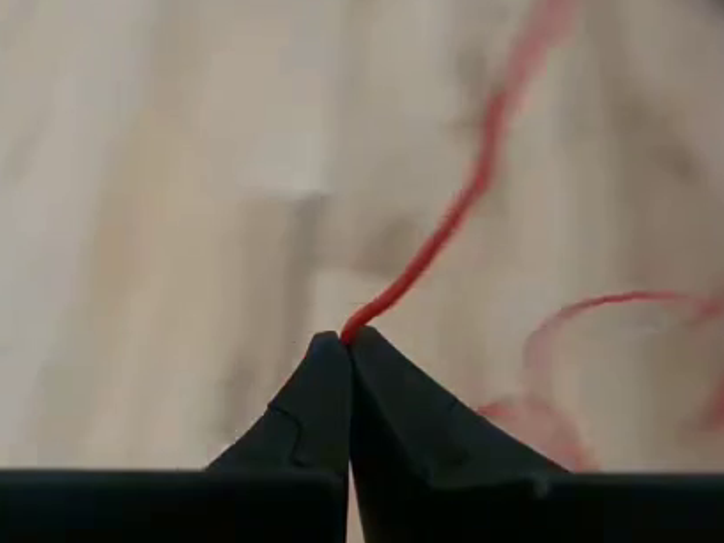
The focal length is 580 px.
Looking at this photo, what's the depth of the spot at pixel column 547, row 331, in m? 0.219 m
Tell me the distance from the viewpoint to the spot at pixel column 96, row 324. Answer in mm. 198 mm
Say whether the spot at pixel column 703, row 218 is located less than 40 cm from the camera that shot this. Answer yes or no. yes
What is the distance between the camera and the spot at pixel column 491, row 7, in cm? 28.4 cm
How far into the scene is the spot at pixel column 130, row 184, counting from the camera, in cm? 22.3 cm
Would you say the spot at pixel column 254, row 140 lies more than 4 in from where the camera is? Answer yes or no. yes
